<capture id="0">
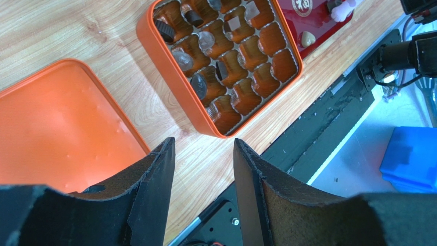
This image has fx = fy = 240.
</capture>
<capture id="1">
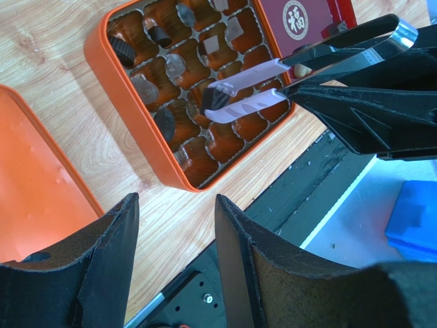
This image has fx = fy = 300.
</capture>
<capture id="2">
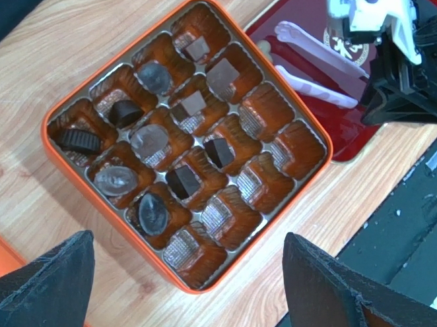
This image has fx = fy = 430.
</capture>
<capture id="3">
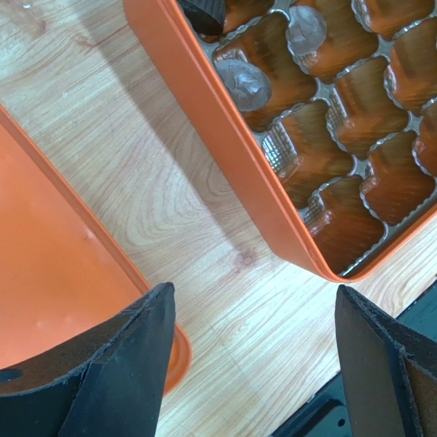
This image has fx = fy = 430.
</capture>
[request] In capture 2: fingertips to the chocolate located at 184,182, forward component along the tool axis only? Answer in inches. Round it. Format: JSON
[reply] {"result_in": 6}
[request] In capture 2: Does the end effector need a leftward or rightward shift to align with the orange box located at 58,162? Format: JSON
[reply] {"result": "left"}
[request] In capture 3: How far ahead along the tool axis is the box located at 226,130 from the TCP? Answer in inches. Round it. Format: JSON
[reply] {"result_in": 3}
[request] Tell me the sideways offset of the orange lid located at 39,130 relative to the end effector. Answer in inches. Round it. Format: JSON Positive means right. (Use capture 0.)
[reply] {"right_in": -7}
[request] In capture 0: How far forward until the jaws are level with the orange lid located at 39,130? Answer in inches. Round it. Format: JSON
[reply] {"result_in": 3}
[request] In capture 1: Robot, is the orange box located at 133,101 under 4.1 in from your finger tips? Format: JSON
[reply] {"result": false}
